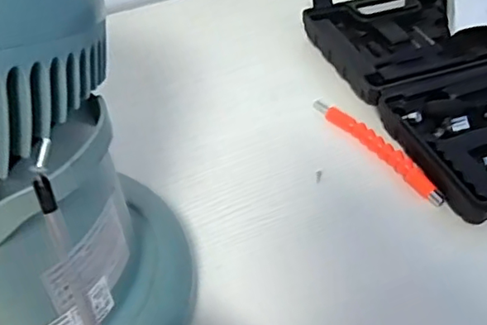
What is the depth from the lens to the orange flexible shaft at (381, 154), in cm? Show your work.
Edges: (317, 100), (443, 201)
Real span parallel to the image plane ≈ 15.3 cm
Apparent span = sqrt((443 - 317)^2 + (201 - 100)^2) = 161 px
Focal length ≈ 570 px
Distance from the camera = focal length * real span / apparent span = 570 * 15.3 / 161 = 54.2 cm
